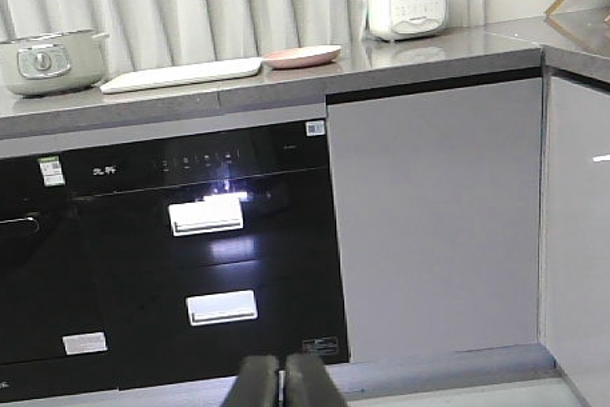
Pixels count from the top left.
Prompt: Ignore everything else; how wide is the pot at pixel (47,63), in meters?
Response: Roughly 0.136 meters.

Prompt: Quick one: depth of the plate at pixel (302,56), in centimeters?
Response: Roughly 153.9 centimeters.

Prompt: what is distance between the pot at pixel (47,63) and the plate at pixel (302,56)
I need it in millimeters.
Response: Roughly 607 millimeters.

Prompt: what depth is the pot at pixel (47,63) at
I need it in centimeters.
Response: Roughly 157.7 centimeters.

